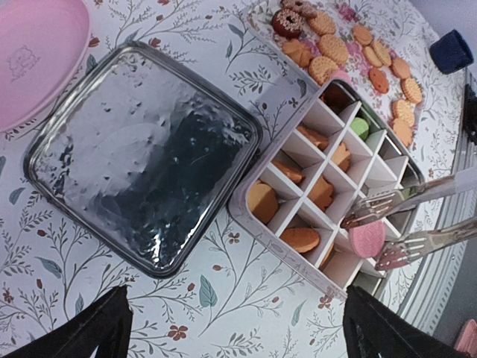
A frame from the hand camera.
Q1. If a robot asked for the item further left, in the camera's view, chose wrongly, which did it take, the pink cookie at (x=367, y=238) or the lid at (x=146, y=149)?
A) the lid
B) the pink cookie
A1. B) the pink cookie

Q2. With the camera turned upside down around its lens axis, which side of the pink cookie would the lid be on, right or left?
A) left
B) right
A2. B) right

